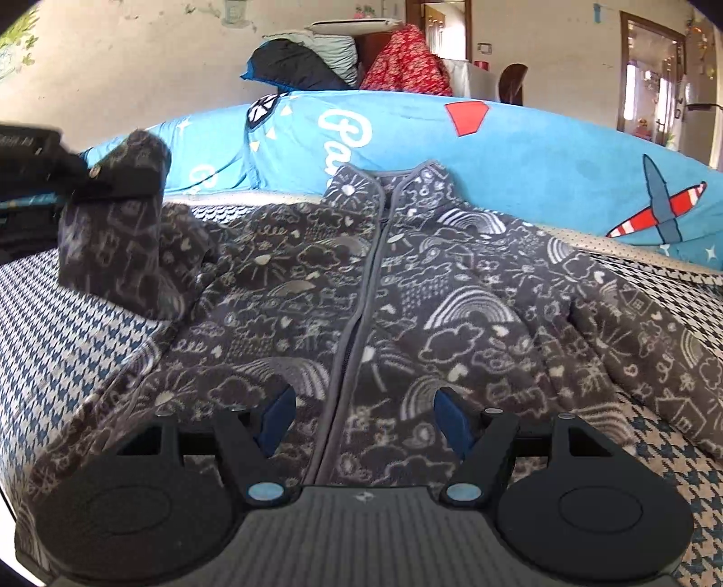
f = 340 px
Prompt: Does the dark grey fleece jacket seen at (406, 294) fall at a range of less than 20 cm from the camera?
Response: no

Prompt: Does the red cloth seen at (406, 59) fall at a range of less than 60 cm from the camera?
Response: no

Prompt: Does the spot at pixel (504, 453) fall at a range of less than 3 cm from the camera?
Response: no

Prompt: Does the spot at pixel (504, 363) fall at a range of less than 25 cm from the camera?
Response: yes

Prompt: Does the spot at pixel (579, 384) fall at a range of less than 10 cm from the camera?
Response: no

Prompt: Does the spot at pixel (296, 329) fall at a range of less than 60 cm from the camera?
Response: yes

